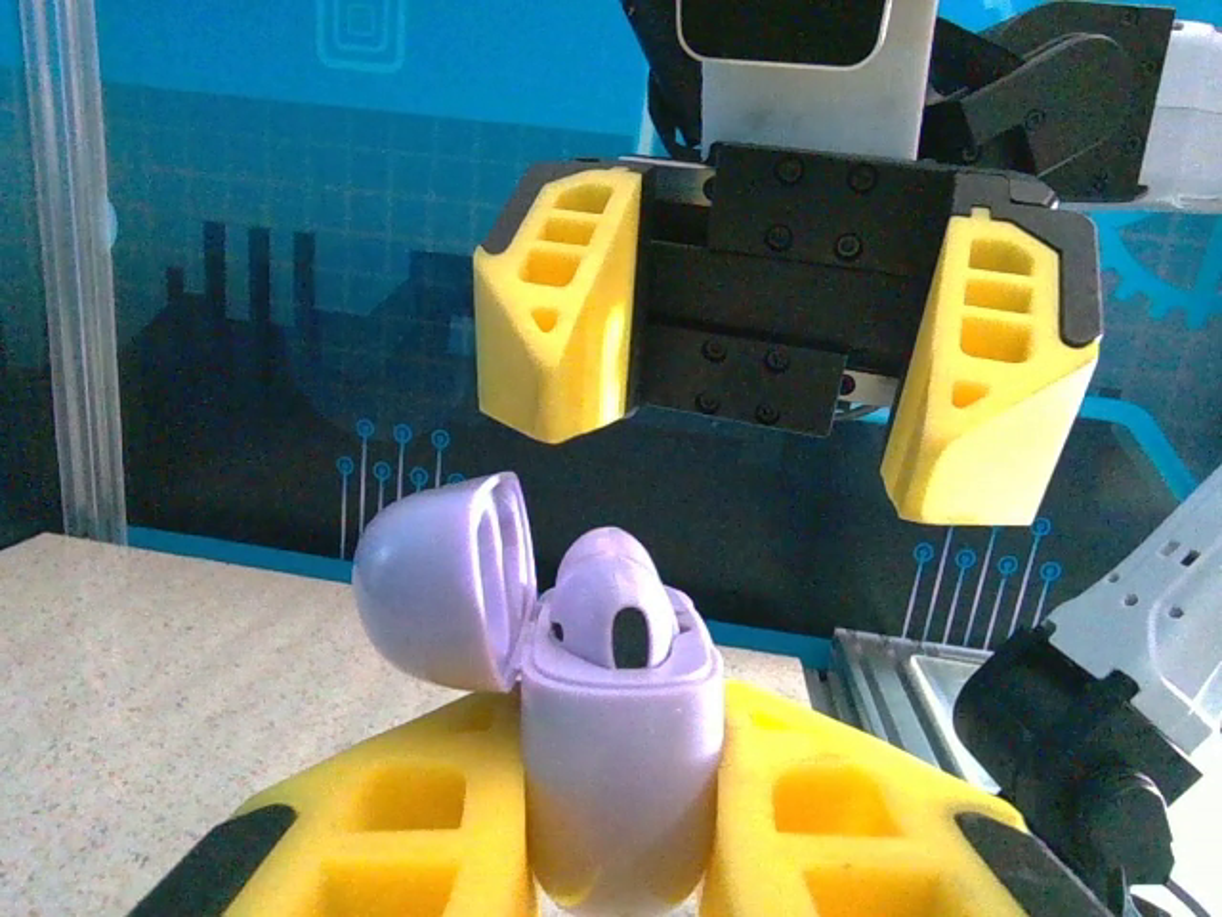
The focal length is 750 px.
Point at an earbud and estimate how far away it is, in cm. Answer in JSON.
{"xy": [608, 602], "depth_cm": 7.1}
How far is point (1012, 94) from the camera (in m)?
0.215
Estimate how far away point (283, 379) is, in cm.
69.2
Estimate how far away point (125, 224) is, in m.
0.672
